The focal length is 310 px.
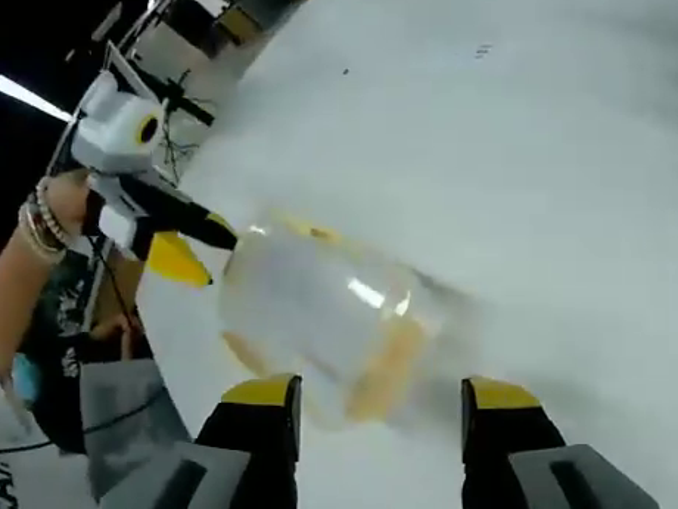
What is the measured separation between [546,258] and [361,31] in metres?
0.48

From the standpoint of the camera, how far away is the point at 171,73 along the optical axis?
4.64 m

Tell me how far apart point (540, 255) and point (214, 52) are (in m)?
6.37

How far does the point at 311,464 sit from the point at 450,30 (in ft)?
1.68

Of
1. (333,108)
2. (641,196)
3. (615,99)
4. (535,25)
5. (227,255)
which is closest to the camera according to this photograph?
(641,196)

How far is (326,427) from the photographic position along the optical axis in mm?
240

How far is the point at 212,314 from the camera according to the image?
40.8 cm

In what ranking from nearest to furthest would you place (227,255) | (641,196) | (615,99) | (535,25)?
(641,196) → (615,99) → (535,25) → (227,255)

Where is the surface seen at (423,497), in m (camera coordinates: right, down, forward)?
(0.055, 0.177, 0.170)

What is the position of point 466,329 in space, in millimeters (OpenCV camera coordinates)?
(86, 53, 198)

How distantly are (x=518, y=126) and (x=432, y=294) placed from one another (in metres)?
0.16

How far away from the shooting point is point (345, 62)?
425 millimetres

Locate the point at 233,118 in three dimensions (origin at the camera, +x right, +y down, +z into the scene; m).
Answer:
(-0.250, -0.307, 0.645)

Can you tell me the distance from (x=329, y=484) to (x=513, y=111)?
36.6 cm

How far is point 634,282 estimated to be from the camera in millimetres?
130

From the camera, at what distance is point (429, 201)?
0.821ft

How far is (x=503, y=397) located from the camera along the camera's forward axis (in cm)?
8.1

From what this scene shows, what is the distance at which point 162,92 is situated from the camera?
0.70 m

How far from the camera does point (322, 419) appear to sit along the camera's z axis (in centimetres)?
24.5

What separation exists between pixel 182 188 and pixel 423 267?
2.229 feet

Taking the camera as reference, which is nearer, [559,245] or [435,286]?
[559,245]

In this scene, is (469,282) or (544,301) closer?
(544,301)

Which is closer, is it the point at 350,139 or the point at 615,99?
the point at 615,99
